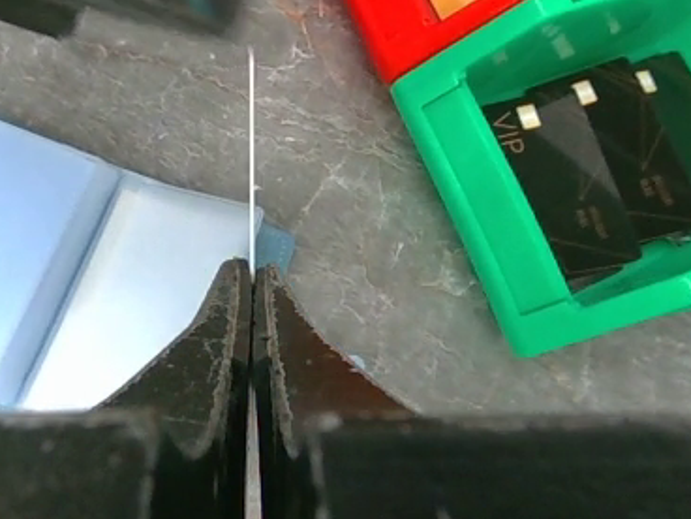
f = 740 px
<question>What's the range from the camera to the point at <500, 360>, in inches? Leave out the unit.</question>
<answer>12.5</answer>
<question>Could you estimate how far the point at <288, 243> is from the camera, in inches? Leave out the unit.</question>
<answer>11.6</answer>
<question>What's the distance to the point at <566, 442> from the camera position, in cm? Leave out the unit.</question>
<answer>3.5</answer>
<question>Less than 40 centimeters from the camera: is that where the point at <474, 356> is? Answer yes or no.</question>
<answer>yes</answer>
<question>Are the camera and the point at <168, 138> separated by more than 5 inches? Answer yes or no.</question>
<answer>yes</answer>
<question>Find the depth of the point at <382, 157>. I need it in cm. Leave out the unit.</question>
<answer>32.6</answer>
